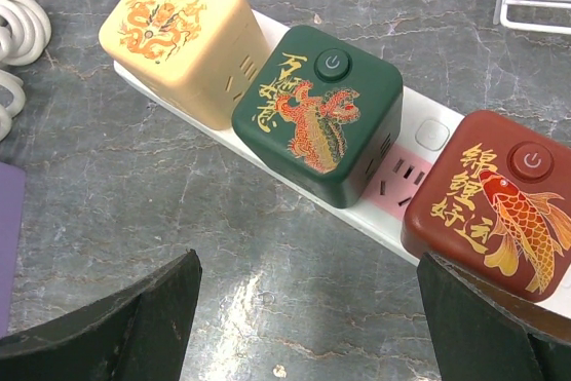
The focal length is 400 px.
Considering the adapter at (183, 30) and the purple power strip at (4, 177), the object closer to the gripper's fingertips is the adapter.
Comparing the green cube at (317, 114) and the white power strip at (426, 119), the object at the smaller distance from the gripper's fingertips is the green cube.
